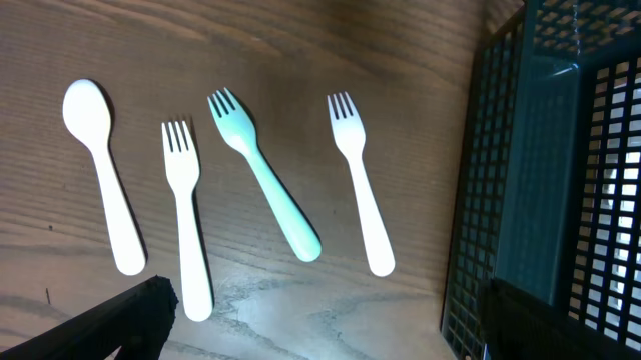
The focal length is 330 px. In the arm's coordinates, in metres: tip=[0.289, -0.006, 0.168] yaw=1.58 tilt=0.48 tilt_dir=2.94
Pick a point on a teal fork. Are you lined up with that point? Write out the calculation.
Teal fork: at (234, 124)
Going straight down, the gripper lands at: (299, 224)
Error right in the picture ≈ -0.052 m
Error up in the picture ≈ 0.080 m
Picture right, in the arm's axes = (cos(yaw), sin(yaw)) = (cos(1.58), sin(1.58)) = (-0.009, 1.000)
Picture up, in the arm's axes = (-sin(yaw), cos(yaw)) = (-1.000, -0.009)
Move = error right × picture right + error up × picture up = -0.052 × (-0.009, 1.000) + 0.080 × (-1.000, -0.009) = (-0.080, -0.053) m
Goal = tip + move = (0.289, -0.006) + (-0.080, -0.053) = (0.209, -0.059) m
Distance to move = √((-0.080)² + (-0.053)²) = 0.096 m
Lined up (within 0.02 m)? 0.096 ≥ 0.02, so no
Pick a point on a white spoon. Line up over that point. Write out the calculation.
White spoon: at (85, 110)
Going straight down, the gripper lands at: (299, 224)
Error right in the picture ≈ -0.169 m
Error up in the picture ≈ 0.091 m
Picture right, in the arm's axes = (cos(yaw), sin(yaw)) = (cos(1.58), sin(1.58)) = (-0.009, 1.000)
Picture up, in the arm's axes = (-sin(yaw), cos(yaw)) = (-1.000, -0.009)
Move = error right × picture right + error up × picture up = -0.169 × (-0.009, 1.000) + 0.091 × (-1.000, -0.009) = (-0.089, -0.170) m
Goal = tip + move = (0.289, -0.006) + (-0.089, -0.170) = (0.200, -0.176) m
Distance to move = √((-0.089)² + (-0.170)²) = 0.192 m
Lined up before the move (within 0.02 m)? 0.192 ≥ 0.02, so no
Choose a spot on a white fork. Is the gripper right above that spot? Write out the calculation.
White fork: at (181, 165)
Going straight down, the gripper lands at: (299, 224)
Error right in the picture ≈ -0.096 m
Error up in the picture ≈ 0.048 m
Picture right, in the arm's axes = (cos(yaw), sin(yaw)) = (cos(1.58), sin(1.58)) = (-0.009, 1.000)
Picture up, in the arm's axes = (-sin(yaw), cos(yaw)) = (-1.000, -0.009)
Move = error right × picture right + error up × picture up = -0.096 × (-0.009, 1.000) + 0.048 × (-1.000, -0.009) = (-0.047, -0.096) m
Goal = tip + move = (0.289, -0.006) + (-0.047, -0.096) = (0.242, -0.102) m
Distance to move = √((-0.047)² + (-0.096)²) = 0.107 m
Lined up (within 0.02 m)? 0.107 ≥ 0.02, so no
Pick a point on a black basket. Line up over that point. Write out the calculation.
Black basket: at (548, 213)
Going straight down, the gripper lands at: (299, 224)
Error right in the picture ≈ 0.222 m
Error up in the picture ≈ 0.009 m
Picture right, in the arm's axes = (cos(yaw), sin(yaw)) = (cos(1.58), sin(1.58)) = (-0.009, 1.000)
Picture up, in the arm's axes = (-sin(yaw), cos(yaw)) = (-1.000, -0.009)
Move = error right × picture right + error up × picture up = 0.222 × (-0.009, 1.000) + 0.009 × (-1.000, -0.009) = (-0.011, 0.222) m
Goal = tip + move = (0.289, -0.006) + (-0.011, 0.222) = (0.278, 0.216) m
Distance to move = √((-0.011)² + 0.222²) = 0.222 m
Lined up before the move (within 0.02 m)? 0.222 ≥ 0.02, so no
